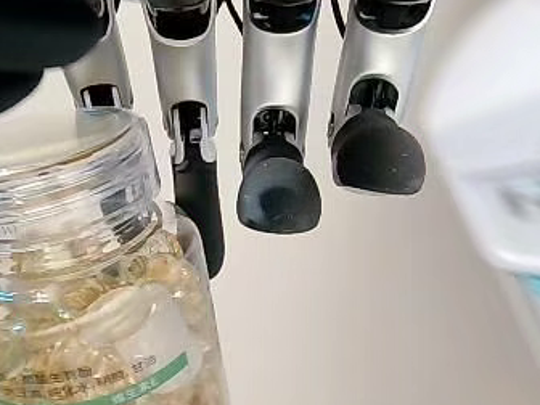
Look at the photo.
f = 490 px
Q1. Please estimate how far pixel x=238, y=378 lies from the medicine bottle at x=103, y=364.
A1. The distance is about 52.5 cm.

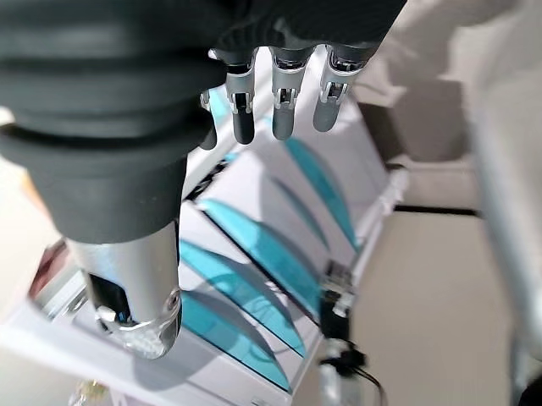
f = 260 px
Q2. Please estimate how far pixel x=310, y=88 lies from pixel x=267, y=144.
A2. The distance is about 18.1 cm.

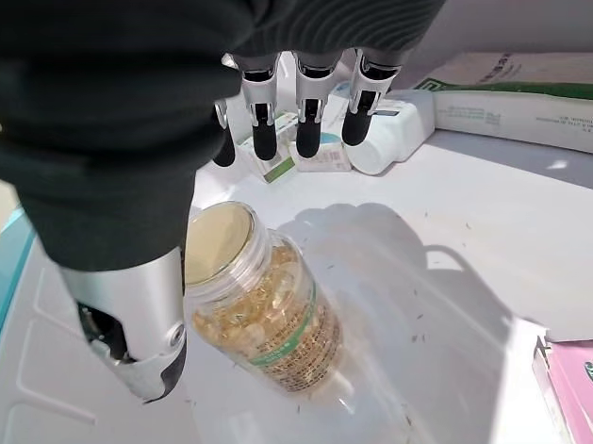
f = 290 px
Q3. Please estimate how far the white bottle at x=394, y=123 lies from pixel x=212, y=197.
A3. The distance is about 18.1 cm.

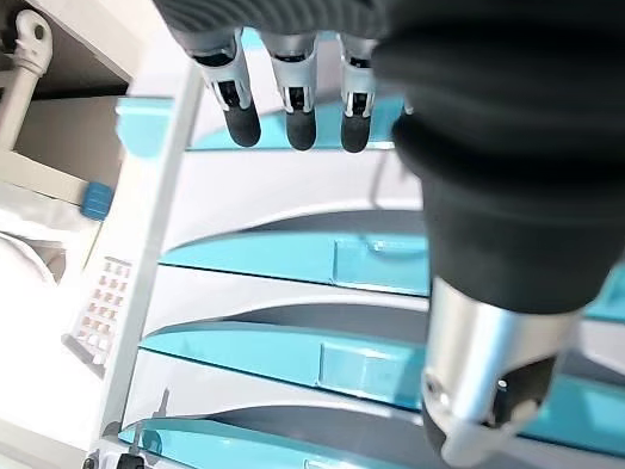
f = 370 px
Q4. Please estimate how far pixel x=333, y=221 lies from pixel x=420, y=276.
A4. The distance is about 7.3 cm.

